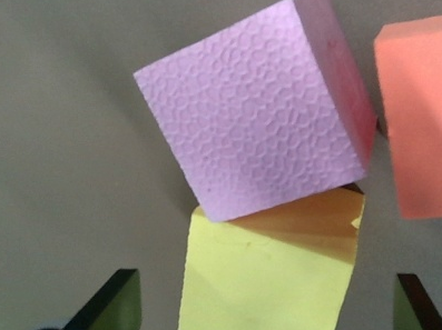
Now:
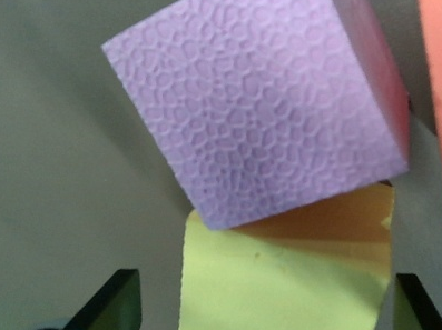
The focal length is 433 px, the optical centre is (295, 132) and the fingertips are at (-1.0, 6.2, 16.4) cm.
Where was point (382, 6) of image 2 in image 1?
[358, 44]
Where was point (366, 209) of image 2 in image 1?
[337, 210]
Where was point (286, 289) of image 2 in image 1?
[271, 273]
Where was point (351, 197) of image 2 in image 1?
[323, 197]
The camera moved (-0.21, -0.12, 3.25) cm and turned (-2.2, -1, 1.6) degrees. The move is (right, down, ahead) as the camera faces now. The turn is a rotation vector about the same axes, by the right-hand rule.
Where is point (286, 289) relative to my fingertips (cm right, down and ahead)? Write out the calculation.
Same point in image 1: (271, 273)
Lens distortion: small
Corrected for the turn = (271, 273) rotated by (2.2, 1, -1.6) degrees = (282, 255)
Disparity in y = 255 - 289 = -34 px
Pixels from centre = 255 - 132 = 123 px
Depth = (focal length × move down - pixels from centre × move ahead) / disparity = (433 × (-0.12) - 123 × 3.25) / (-34) = (-51.96 - 399.75) / (-34) = -451.71 / (-34) = 13.3 cm
Right of the camera = (x - centre x) × depth / focal length = (286 - 295) × 13.3 / 433 = -0.3 cm
Down from the camera = (y - centre y) × depth / focal length = (289 - 132) × 13.3 / 433 = 4.8 cm
From the fingertips = (right, down, depth) - fingertips = (-0.3, 4.8, 13.3) - (-1.0, 6.2, 16.4) = (0.7, -1.4, -3.1) cm
Between the fingers? maybe
